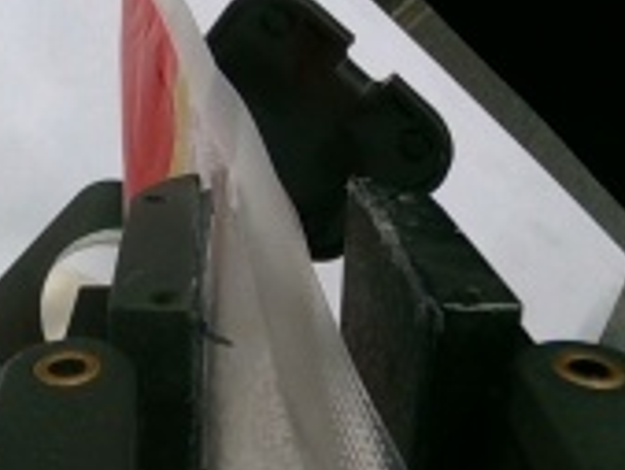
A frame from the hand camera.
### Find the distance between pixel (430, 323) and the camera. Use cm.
approximately 8.2 cm

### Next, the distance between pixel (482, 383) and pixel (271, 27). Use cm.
approximately 14.2 cm

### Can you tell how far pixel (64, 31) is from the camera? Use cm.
approximately 35.3 cm

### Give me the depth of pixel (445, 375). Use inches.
approximately 3.3 in

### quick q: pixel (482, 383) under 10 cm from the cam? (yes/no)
yes

